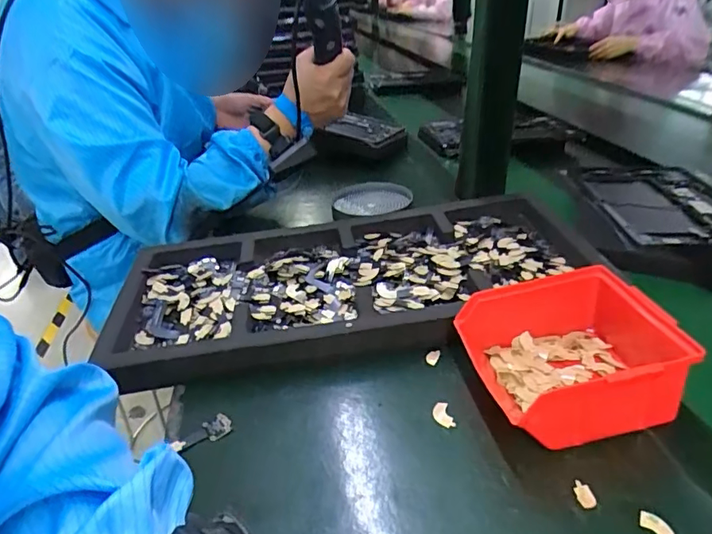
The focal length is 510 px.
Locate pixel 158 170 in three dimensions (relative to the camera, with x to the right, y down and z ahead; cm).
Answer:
(-24.6, -12.0, 63.1)

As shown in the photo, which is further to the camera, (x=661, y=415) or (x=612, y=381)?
(x=661, y=415)

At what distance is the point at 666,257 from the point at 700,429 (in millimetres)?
252

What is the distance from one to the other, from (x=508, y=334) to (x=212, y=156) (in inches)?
17.61

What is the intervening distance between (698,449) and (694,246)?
0.283 metres

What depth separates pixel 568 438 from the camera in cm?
34.6

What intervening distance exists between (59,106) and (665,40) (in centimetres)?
150.6

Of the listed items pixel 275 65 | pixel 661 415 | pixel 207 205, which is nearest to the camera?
pixel 661 415

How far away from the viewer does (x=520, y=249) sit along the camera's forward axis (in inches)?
21.65

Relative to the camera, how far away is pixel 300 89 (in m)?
0.695

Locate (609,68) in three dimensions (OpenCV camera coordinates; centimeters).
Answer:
(71.5, -56.0, 143.2)

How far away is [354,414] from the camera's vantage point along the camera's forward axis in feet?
1.289

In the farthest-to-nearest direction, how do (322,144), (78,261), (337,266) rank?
(322,144) → (78,261) → (337,266)

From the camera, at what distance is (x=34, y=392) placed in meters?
0.292

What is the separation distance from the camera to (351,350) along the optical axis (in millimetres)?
441

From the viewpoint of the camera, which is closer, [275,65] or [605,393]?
[605,393]

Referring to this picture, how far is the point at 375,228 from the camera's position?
2.010 ft

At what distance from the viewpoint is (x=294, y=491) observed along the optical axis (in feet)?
1.146

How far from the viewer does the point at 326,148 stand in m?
0.904

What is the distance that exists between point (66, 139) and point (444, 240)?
1.477 ft

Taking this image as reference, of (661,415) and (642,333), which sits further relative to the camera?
(642,333)

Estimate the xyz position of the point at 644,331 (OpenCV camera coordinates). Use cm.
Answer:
(24.5, 5.5, 43.1)

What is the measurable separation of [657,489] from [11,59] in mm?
755
